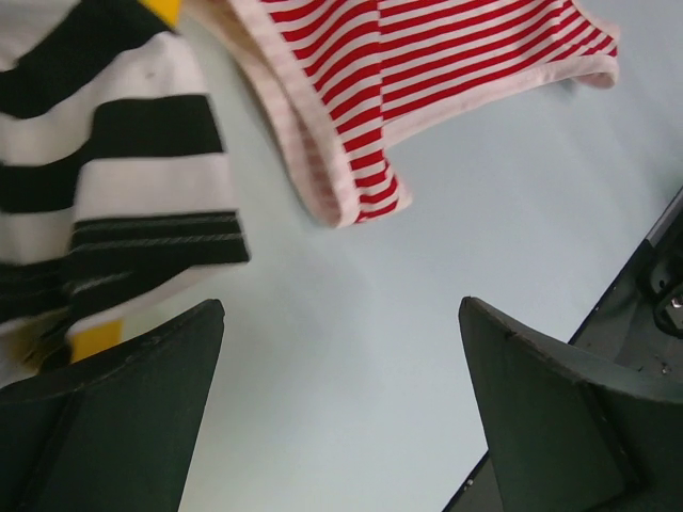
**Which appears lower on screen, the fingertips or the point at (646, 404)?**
The point at (646, 404) is lower in the photo.

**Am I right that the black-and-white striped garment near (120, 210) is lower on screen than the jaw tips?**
No.

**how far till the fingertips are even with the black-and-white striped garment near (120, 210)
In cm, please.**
About 1.5 centimetres.

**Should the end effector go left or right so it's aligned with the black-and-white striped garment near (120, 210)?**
Pretty sure it's left.

